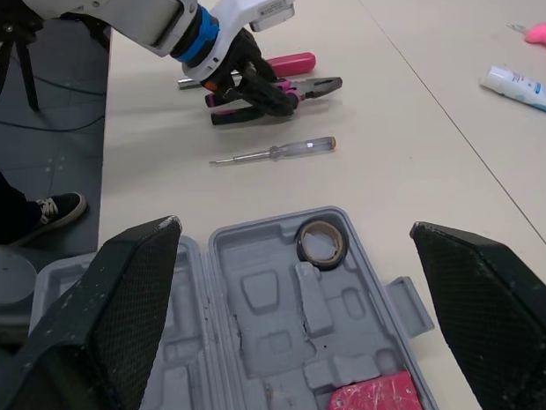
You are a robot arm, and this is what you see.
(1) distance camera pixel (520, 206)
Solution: Roughly 34.7 centimeters
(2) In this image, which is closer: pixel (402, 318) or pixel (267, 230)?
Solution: Pixel (402, 318)
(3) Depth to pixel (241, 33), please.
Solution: Roughly 31.0 centimeters
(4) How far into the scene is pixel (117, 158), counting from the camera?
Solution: Roughly 35.0 centimeters
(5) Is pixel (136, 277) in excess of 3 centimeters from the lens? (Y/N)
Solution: Y
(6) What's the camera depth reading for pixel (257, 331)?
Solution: Roughly 24.8 centimeters
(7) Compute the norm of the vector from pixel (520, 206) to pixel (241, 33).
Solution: Roughly 32.6 centimeters
